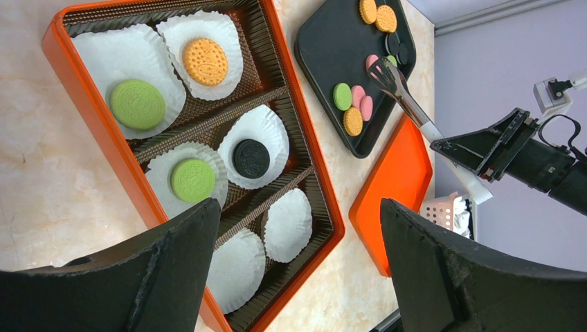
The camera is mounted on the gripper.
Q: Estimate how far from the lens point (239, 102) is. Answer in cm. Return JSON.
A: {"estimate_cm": 31.8}
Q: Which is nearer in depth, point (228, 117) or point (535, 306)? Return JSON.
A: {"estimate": "point (535, 306)"}
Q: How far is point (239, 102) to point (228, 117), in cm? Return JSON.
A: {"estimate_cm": 3.5}
